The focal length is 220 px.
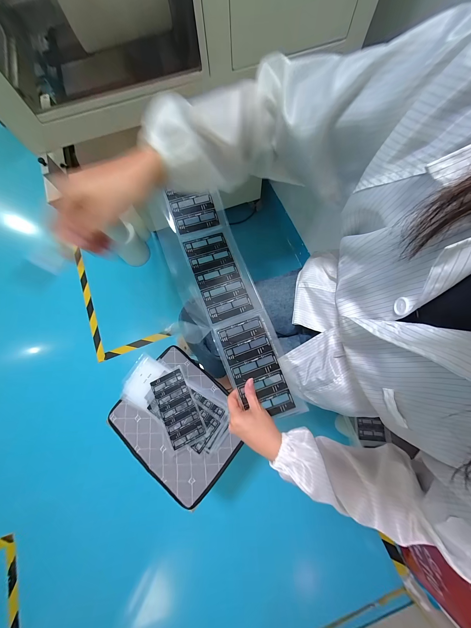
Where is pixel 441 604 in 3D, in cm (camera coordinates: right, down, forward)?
(62.8, 88.6, 66.1)

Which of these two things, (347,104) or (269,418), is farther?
(269,418)

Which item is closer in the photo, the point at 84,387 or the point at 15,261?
the point at 15,261

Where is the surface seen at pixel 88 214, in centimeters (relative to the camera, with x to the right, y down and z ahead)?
(-15.6, -10.6, 23.0)

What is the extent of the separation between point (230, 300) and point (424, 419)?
12.72 inches

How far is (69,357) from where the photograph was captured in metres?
2.094

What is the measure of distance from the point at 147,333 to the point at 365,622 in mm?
1412

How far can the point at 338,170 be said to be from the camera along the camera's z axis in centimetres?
27.7

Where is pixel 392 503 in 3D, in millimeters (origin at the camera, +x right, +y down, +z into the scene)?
(213, 259, 296)

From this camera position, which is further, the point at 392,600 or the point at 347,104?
the point at 392,600

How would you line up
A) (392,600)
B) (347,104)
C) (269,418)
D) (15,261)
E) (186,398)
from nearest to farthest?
(347,104) → (269,418) → (186,398) → (392,600) → (15,261)

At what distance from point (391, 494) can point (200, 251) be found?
0.497 meters

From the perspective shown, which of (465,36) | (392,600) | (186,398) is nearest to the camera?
(465,36)

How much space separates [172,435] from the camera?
54.9cm

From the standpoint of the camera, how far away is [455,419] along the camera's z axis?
20.1 cm

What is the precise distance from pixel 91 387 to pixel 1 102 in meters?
2.268

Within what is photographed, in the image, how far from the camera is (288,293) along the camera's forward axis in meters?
0.503

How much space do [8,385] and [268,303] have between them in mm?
2461

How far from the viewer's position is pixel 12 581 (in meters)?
0.844

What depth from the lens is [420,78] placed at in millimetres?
180

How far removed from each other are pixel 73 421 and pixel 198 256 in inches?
85.80

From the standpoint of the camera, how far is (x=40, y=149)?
1.281 ft

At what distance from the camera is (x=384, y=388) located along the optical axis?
0.263 m
